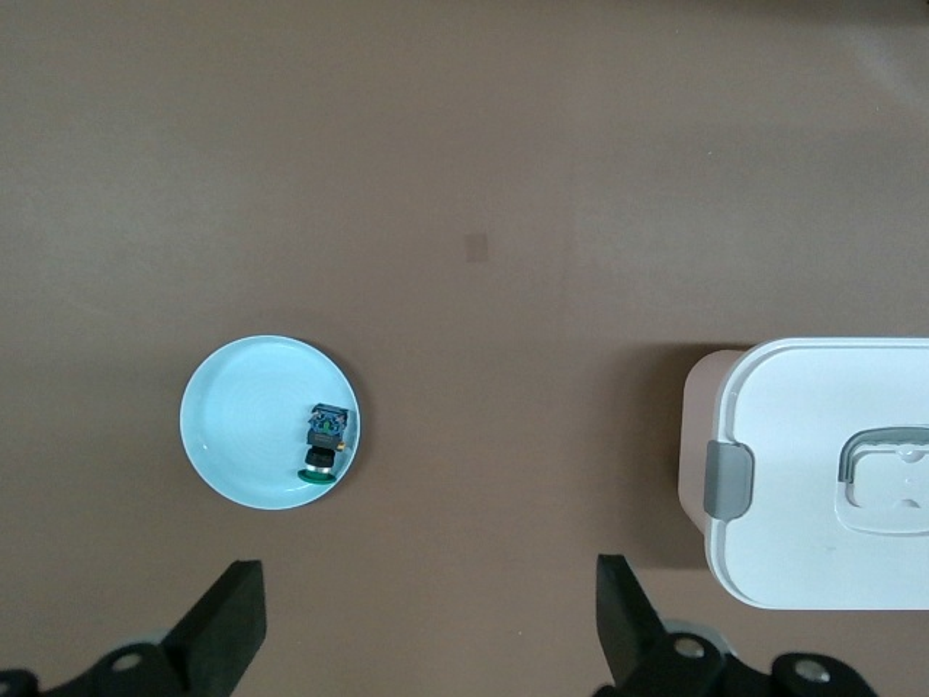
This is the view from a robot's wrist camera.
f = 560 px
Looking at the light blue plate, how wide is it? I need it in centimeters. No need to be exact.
18cm
